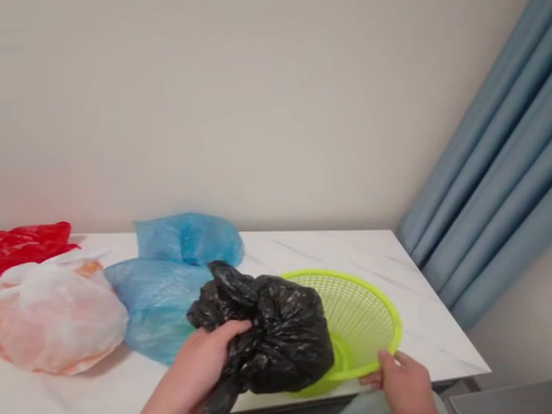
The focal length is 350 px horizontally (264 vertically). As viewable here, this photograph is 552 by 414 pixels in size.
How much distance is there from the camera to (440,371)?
0.67 m

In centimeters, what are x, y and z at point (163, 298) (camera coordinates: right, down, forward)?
(-20.1, 22.5, 65.9)

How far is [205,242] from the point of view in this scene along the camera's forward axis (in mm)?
873

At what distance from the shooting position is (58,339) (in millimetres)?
571

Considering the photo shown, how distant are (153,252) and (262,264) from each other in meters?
0.27

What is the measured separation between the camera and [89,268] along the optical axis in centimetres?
66.7

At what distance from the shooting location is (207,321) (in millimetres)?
360

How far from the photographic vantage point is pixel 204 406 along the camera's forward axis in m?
0.28

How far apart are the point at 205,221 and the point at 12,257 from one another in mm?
390

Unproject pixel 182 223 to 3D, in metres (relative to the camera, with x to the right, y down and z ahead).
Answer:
(-0.229, 0.060, 0.915)

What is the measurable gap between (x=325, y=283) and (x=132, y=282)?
0.37m

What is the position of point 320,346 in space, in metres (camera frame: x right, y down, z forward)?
(0.047, 0.196, 0.352)

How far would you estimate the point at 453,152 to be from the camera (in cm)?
80.5

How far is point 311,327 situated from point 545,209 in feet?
1.81

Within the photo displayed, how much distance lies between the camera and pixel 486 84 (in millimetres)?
708

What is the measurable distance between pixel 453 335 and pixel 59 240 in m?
0.97

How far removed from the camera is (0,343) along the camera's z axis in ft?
1.87

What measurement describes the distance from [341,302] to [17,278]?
0.55 metres
